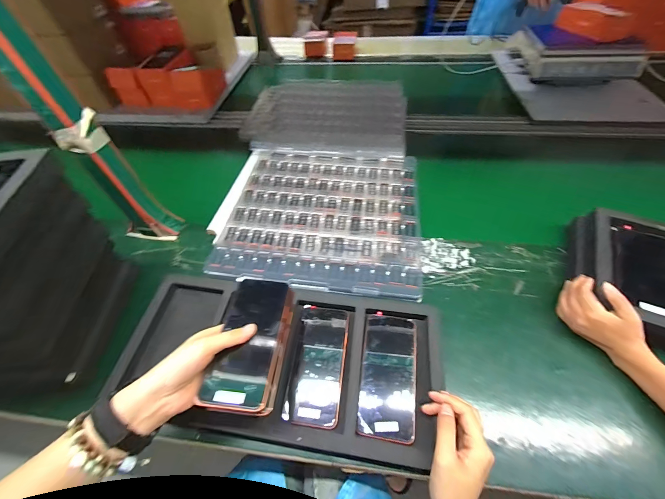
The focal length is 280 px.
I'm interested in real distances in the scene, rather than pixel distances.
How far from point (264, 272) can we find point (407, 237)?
0.28 m

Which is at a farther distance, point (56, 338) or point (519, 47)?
point (519, 47)

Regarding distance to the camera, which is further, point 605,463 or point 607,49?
point 607,49

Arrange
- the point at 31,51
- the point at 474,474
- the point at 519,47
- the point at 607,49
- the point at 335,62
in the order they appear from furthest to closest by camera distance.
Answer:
the point at 335,62 → the point at 519,47 → the point at 607,49 → the point at 31,51 → the point at 474,474

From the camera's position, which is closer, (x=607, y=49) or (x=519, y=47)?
(x=607, y=49)

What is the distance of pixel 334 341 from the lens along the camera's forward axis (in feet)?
1.47

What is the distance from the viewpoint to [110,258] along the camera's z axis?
0.50 m

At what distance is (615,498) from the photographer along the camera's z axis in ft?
1.14

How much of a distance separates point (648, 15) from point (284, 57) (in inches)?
59.13

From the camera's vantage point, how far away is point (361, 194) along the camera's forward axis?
637 mm

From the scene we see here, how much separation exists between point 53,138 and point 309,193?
0.43 meters

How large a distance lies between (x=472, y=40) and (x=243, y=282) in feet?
4.60

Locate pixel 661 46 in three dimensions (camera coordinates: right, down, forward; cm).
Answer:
(135.2, -83.6, 116.6)

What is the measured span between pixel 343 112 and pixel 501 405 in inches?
30.35

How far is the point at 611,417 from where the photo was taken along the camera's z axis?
39.5 cm

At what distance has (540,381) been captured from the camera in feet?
1.38

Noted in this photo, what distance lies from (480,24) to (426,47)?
0.38 meters

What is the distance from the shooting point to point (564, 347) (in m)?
0.45

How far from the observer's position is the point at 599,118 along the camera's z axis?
3.171 ft

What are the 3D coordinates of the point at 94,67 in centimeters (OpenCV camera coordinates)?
(-74.5, -57.2, 88.8)

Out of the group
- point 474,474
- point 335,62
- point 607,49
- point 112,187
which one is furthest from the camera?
point 335,62

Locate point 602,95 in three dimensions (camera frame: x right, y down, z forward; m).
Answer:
(0.899, -0.513, 0.944)

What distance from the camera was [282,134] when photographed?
777 mm
